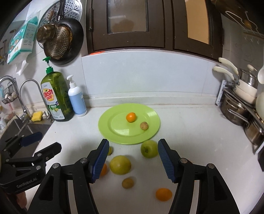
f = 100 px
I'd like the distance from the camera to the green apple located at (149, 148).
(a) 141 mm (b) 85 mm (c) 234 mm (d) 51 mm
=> c
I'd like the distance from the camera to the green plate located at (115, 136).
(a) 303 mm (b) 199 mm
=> a
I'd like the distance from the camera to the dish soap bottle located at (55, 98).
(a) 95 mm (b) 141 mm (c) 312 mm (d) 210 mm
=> c
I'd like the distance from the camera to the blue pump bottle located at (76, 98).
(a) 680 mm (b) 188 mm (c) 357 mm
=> c
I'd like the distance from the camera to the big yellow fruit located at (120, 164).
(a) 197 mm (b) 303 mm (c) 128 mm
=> a
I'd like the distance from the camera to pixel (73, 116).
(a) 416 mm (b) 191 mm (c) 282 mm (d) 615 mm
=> a
